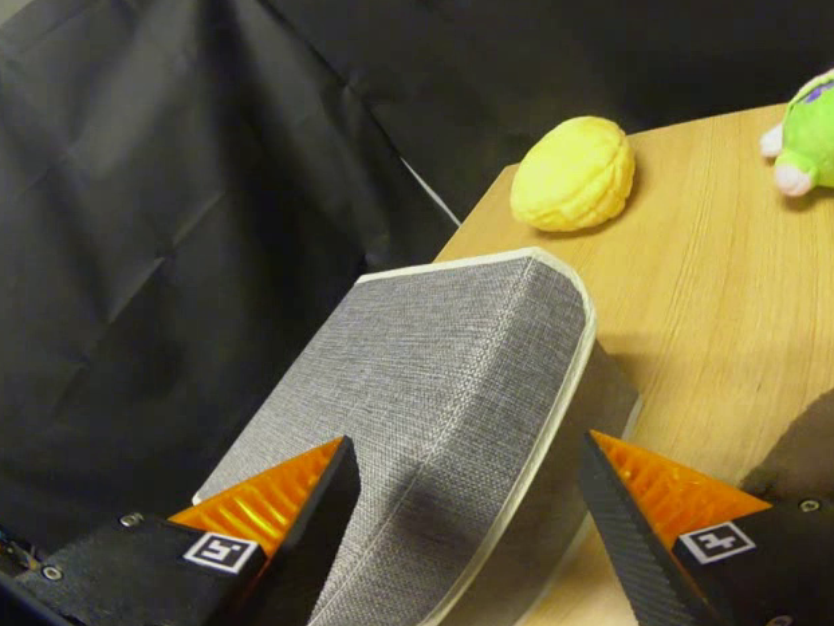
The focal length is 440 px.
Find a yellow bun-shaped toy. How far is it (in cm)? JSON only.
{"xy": [570, 192], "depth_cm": 46.7}
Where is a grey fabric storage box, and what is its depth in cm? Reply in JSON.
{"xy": [451, 369], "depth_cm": 19.6}
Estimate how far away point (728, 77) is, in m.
0.519
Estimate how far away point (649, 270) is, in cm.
40.2
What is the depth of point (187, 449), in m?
0.758
